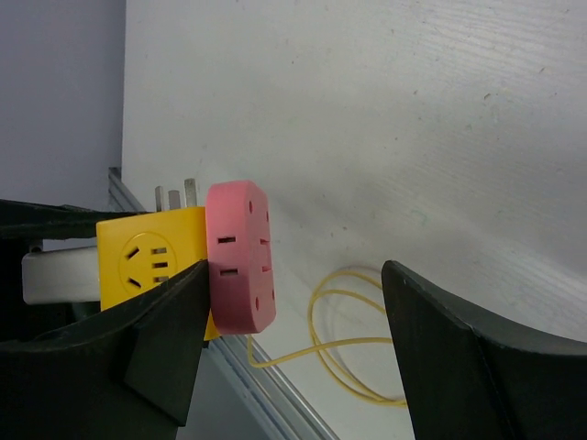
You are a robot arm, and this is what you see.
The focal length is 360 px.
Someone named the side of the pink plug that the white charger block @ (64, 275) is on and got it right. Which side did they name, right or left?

left

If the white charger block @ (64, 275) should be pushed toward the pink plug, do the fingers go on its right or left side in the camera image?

left

